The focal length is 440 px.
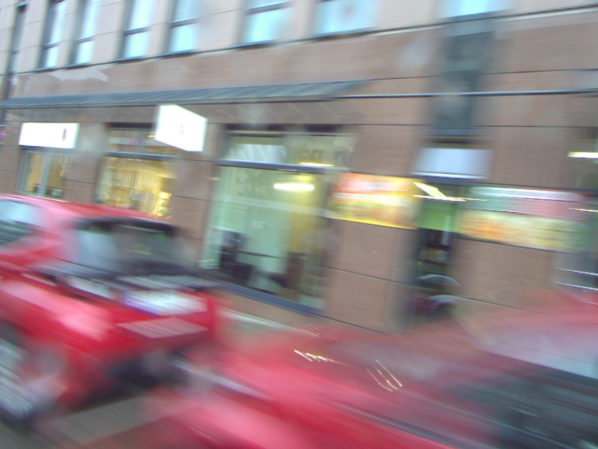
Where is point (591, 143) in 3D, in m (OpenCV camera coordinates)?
(3.23, -0.86, 4.88)

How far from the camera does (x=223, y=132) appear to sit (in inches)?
307

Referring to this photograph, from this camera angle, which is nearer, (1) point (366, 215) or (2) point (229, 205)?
(1) point (366, 215)

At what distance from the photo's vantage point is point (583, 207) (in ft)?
15.8

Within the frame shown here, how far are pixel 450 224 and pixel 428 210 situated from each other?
30.7 inches

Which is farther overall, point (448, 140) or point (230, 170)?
point (230, 170)

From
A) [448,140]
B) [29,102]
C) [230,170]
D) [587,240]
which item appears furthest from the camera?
[29,102]

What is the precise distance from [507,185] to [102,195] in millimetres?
8364

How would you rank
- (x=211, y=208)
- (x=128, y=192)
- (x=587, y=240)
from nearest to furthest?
(x=587, y=240) < (x=211, y=208) < (x=128, y=192)

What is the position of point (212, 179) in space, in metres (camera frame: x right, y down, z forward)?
(-1.52, -0.76, 7.74)

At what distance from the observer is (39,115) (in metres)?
11.2

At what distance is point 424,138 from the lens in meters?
5.80

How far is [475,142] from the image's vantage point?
6306 millimetres

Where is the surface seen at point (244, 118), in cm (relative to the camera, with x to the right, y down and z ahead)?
(-90, -170, 736)

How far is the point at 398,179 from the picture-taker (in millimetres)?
5819

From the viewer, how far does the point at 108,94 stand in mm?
9405

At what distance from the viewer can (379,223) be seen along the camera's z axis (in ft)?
19.4

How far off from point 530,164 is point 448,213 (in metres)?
8.14

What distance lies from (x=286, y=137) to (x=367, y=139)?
4.99 ft

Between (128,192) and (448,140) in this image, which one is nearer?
(448,140)

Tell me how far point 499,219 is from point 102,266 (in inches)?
167

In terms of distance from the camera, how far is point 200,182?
780cm

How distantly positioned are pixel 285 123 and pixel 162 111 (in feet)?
9.71
